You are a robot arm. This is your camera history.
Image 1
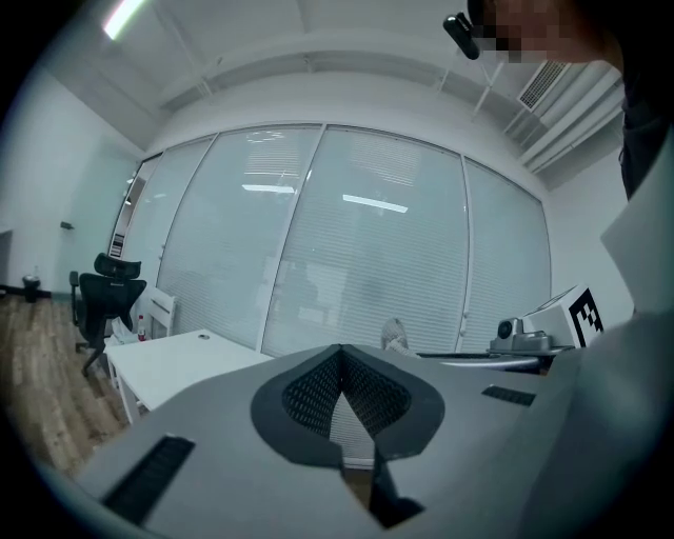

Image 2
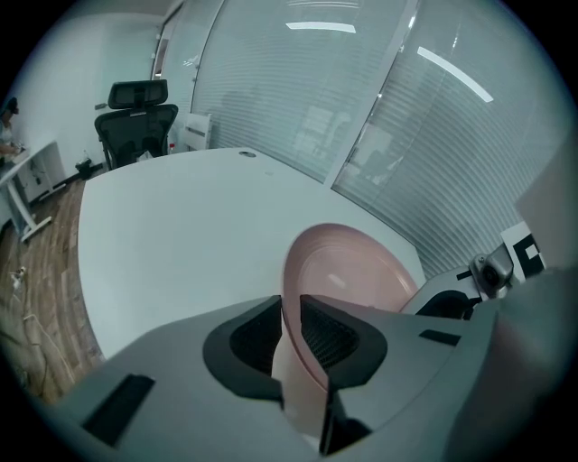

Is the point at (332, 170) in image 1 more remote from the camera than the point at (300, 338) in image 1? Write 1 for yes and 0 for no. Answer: 1
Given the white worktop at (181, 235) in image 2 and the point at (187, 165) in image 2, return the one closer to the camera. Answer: The white worktop at (181, 235) in image 2.
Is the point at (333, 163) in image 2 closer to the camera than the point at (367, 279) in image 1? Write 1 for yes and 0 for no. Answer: 1
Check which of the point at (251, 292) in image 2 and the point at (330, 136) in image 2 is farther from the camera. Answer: The point at (330, 136) in image 2.
